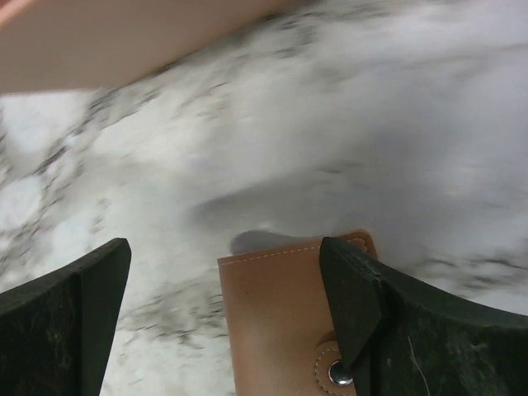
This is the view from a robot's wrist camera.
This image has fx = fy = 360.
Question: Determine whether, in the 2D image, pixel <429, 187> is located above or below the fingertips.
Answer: above

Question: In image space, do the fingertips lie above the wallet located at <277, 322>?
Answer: yes

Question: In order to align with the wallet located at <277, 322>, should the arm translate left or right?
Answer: right

